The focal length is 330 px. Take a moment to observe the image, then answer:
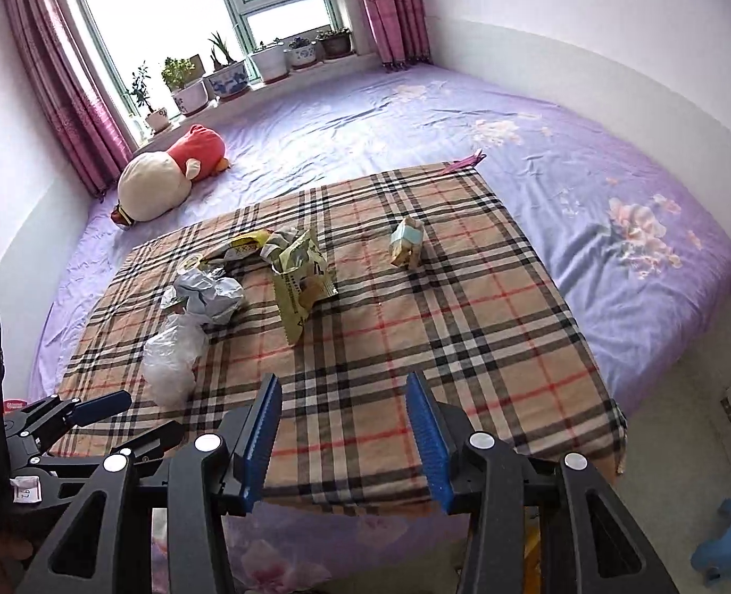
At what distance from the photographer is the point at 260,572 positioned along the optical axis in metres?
0.343

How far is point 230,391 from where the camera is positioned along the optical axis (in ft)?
0.782

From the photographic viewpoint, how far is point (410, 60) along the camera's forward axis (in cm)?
155.0

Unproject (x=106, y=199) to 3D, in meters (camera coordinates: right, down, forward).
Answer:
(-1.362, -0.522, 1.274)

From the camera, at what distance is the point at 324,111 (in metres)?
1.348

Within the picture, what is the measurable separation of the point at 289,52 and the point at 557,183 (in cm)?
155.6

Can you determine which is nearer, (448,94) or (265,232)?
(265,232)

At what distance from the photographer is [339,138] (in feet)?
3.668

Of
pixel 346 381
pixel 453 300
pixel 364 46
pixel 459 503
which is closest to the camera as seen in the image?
pixel 459 503

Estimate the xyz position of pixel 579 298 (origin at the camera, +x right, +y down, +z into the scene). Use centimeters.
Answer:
(39.7, 0.2, 51.4)

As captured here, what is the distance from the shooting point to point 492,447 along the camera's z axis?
0.077 metres

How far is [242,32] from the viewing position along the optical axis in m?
1.296

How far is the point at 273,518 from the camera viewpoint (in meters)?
0.371

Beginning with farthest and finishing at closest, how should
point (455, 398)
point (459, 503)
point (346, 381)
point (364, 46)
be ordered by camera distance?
point (364, 46) > point (346, 381) > point (455, 398) > point (459, 503)

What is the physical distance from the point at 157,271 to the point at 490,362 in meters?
0.429

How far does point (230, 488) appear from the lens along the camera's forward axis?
0.064 m

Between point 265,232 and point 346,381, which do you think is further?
point 265,232

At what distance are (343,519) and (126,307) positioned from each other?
40.7cm

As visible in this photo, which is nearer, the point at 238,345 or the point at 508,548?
the point at 508,548

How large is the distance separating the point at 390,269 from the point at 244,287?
5.83 inches

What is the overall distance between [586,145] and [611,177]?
0.172m

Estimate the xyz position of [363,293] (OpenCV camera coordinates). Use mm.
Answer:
(-2, -3, 281)

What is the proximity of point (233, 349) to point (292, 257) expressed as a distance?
0.098m
